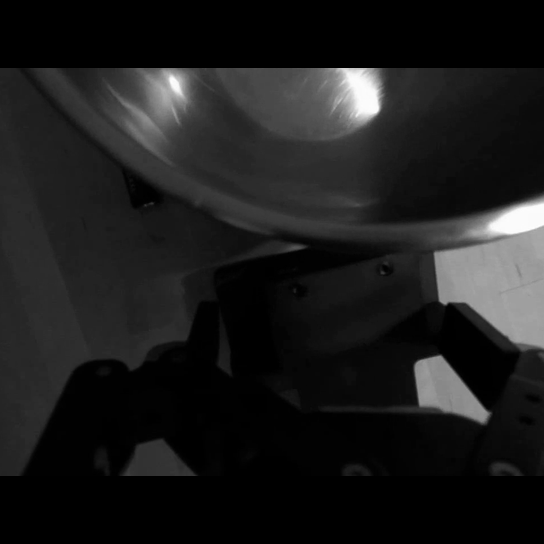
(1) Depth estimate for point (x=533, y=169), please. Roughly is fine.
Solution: Approximately 5 in.
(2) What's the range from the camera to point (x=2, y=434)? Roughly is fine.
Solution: 8 in from the camera.
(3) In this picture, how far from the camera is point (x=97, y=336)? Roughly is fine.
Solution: Looks like 8 in.
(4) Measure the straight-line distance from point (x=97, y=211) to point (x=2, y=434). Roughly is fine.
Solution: ~5 in
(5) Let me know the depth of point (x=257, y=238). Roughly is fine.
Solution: About 8 in from the camera.
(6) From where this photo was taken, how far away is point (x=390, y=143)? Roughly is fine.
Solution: About 8 in from the camera.
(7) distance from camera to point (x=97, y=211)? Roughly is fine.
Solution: 8 in, roughly.
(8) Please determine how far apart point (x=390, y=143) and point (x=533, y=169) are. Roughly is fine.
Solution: They're about 4 in apart.
